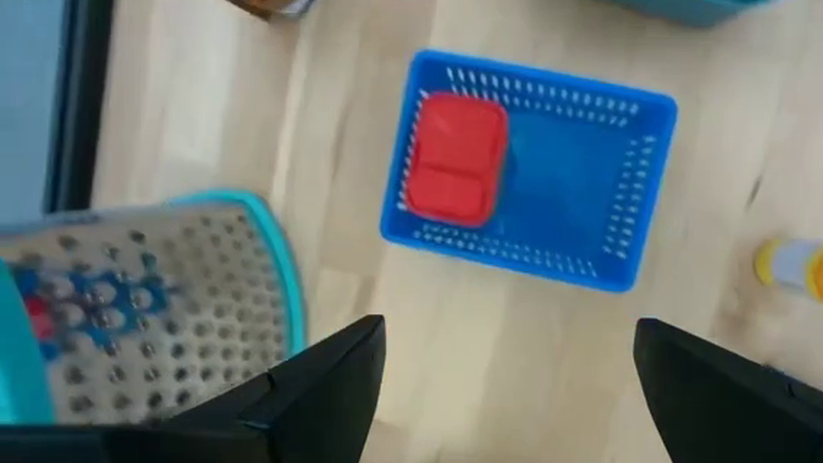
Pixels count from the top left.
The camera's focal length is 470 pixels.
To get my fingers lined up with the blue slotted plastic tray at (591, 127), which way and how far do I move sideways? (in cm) Lining my fingers up with the blue slotted plastic tray at (591, 127) takes a sideways move of 7.4 centimeters to the right.
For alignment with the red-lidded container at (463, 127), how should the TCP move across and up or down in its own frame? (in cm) Aligning the claw with the red-lidded container at (463, 127) in the gripper's own frame takes 1.2 centimeters to the left and 3.5 centimeters up.
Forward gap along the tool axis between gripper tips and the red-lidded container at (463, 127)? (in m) The red-lidded container at (463, 127) lies ahead of the gripper tips, along the gripper axis, by 0.155 meters.
